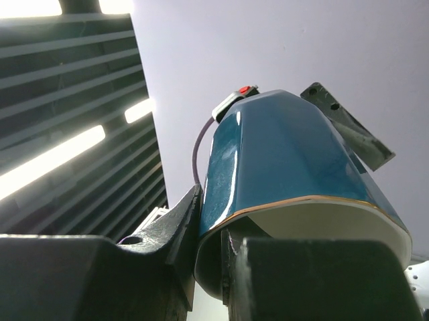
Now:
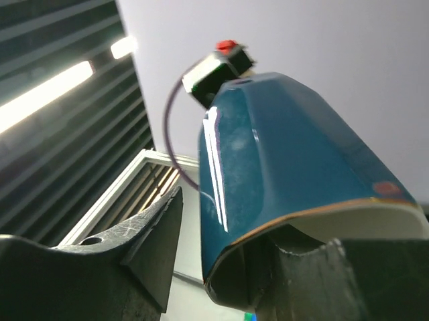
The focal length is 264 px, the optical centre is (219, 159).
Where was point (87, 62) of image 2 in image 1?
[101, 126]
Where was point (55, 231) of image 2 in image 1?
hidden
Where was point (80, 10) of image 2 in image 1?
[100, 82]
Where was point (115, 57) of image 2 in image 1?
[128, 122]
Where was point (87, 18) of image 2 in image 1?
[105, 88]
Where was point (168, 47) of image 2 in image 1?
[188, 114]
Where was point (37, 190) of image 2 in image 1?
hidden
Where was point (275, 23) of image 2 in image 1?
hidden
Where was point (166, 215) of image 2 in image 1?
on the gripper
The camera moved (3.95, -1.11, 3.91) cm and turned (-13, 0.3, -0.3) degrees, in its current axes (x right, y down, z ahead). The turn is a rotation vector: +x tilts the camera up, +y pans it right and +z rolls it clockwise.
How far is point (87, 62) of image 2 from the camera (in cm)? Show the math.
Match in image 1: (101, 126)
Lens distortion: small
Without the rotation = (101, 126) rotated by (13, -0.3, 0.3) degrees = (93, 61)
Shift in x = 93 - 87 = 6 px, too small to triangulate
Estimated depth: about 212.6 cm
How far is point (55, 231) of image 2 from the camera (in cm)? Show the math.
Match in image 1: hidden, so can't triangulate
Estimated depth: about 234.4 cm
